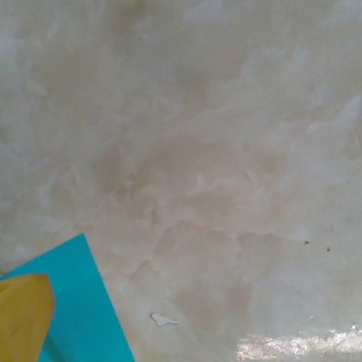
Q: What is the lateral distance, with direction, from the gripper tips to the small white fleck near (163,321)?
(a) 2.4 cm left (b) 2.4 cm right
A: (a) 2.4 cm left
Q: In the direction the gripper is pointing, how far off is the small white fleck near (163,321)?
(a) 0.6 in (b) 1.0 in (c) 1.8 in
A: (c) 1.8 in
